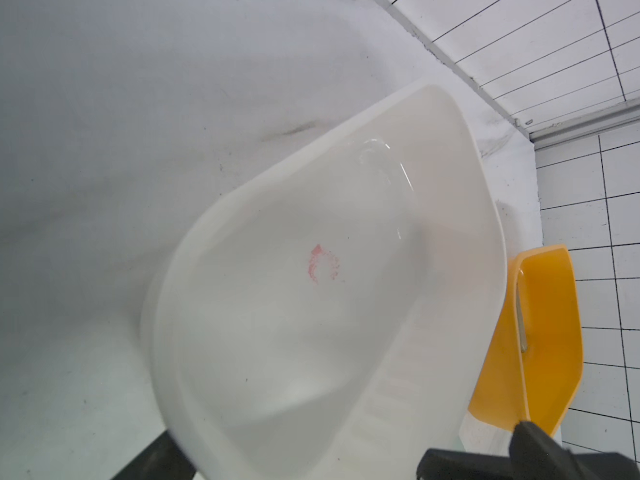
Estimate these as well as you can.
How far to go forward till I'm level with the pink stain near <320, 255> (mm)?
~116 mm
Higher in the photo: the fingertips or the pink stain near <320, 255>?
The pink stain near <320, 255>
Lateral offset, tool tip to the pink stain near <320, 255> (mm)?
Left 15 mm
